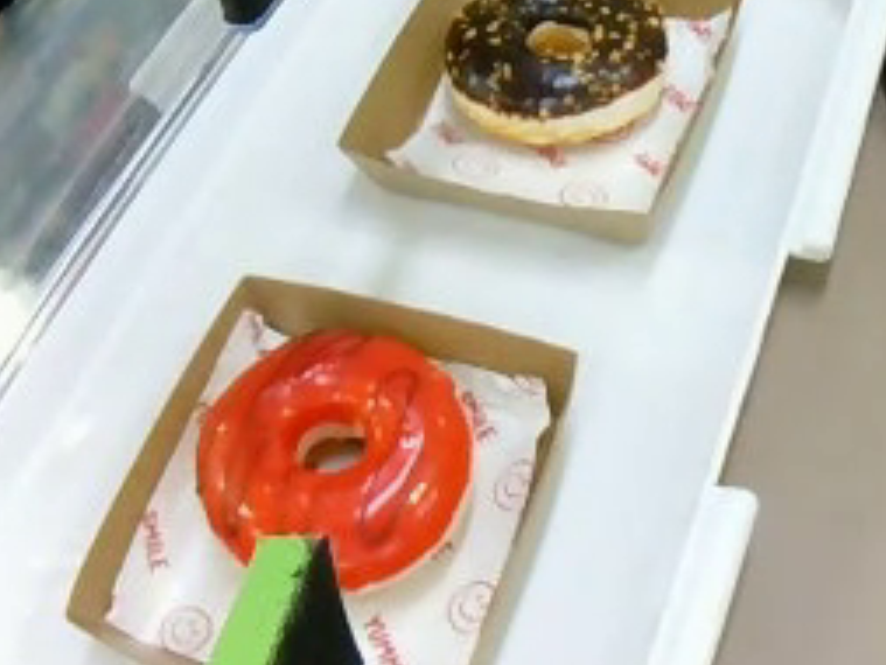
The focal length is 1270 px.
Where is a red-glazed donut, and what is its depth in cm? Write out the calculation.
Pixel: (323, 390)
Endpoints: (197, 462), (471, 462)
Apparent size = 471 - 197 = 274 px
Physical size ≈ 9.0 cm
Depth = focal length × physical size / apparent size = 1270 × 9.0 / 274 = 41.7 cm
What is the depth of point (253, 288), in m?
0.45
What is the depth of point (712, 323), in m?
0.46
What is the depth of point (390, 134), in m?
0.50
